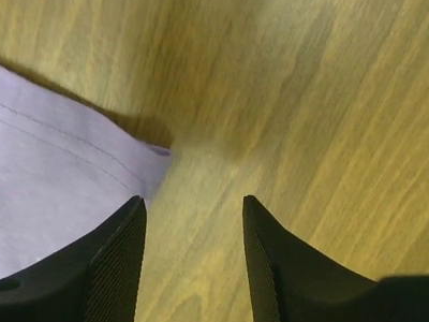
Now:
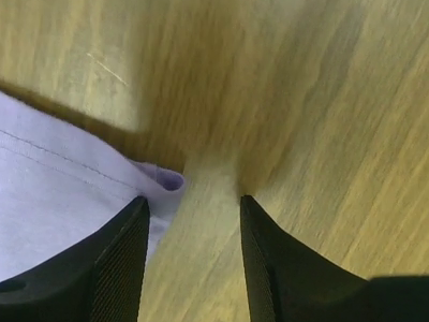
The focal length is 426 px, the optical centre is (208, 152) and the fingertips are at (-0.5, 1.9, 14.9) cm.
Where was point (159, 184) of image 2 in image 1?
[147, 160]
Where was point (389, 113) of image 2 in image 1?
[354, 101]
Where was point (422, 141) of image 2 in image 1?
[381, 127]
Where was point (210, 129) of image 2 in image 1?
[196, 110]
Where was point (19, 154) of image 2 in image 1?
[15, 127]
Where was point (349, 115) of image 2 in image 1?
[319, 102]
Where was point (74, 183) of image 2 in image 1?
[67, 156]
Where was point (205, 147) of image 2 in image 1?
[191, 127]
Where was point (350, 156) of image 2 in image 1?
[319, 139]
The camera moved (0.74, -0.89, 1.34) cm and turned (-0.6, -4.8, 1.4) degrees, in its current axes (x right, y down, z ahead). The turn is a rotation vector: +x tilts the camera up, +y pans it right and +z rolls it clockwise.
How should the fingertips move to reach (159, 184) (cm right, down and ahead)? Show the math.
In image 1: (147, 160)
Lens distortion: small
With the camera's turn undone = (147, 160) rotated by (0.6, 4.8, -1.4) degrees = (183, 157)
Disparity in y = 157 - 184 = -27 px
Pixels from centre = 157 - 152 = 5 px
Depth = (focal length * move down - pixels from centre * move ahead) / disparity = (426 * (-0.89) - 5 * 1.34) / (-27) = (-379.14 - 6.7) / (-27) = -385.84 / (-27) = 14.3 cm
Right of the camera = (x - centre x) * depth / focal length = (159 - 208) * 14.3 / 426 = -1.6 cm
Down from the camera = (y - centre y) * depth / focal length = (184 - 152) * 14.3 / 426 = 1.1 cm
From the fingertips = (right, down, depth) - fingertips = (-1.6, 1.1, 14.3) - (-0.5, 1.9, 14.9) = (-1.1, -0.8, -0.6) cm
Would closing now pinch that exact spot? maybe
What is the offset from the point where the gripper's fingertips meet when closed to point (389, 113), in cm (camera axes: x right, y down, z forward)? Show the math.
In image 1: (354, 101)
Lens distortion: small
With the camera's turn undone = (354, 101) rotated by (0.6, 4.8, -1.4) degrees = (394, 91)
Disparity in y = 91 - 113 = -22 px
Pixels from centre = 91 - 152 = -61 px
Depth = (focal length * move down - pixels from centre * move ahead) / disparity = (426 * (-0.89) - (-61) * 1.34) / (-22) = (-379.14 - (-81.74)) / (-22) = -297.4 / (-22) = 13.5 cm
Right of the camera = (x - centre x) * depth / focal length = (389 - 208) * 13.5 / 426 = 5.7 cm
Down from the camera = (y - centre y) * depth / focal length = (113 - 152) * 13.5 / 426 = -1.2 cm
From the fingertips = (right, down, depth) - fingertips = (5.7, -1.2, 13.5) - (-0.5, 1.9, 14.9) = (6.2, -3.1, -1.4) cm
Would closing now pinch that exact spot? no
